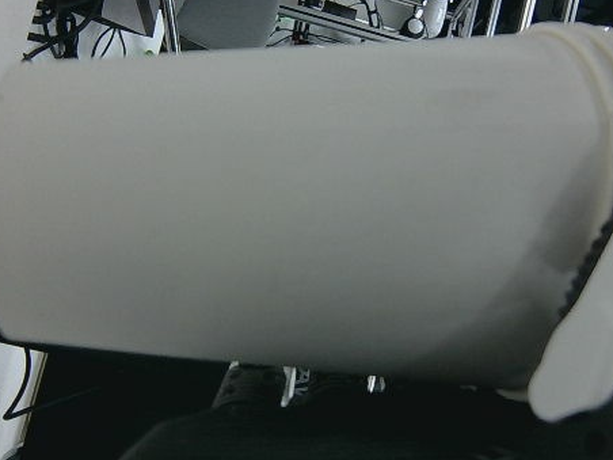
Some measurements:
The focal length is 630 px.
Question: Is there a white cup in this image?
Answer: Yes.

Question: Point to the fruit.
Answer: No fruit in view.

